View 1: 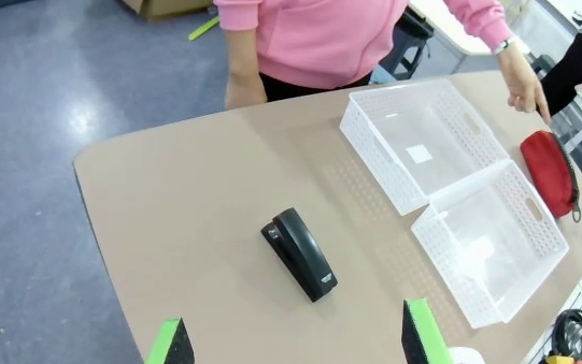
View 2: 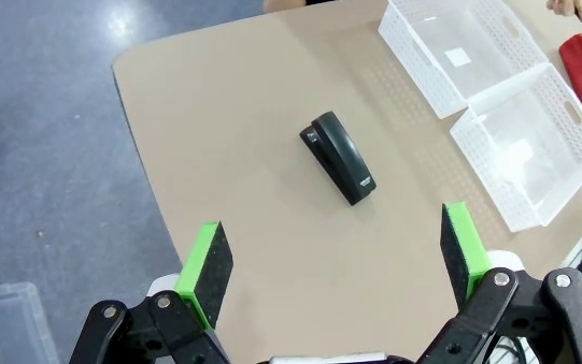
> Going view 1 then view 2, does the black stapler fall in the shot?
no
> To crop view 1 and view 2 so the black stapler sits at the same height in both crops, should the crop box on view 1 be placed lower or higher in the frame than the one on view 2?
lower
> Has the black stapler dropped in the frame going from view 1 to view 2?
no
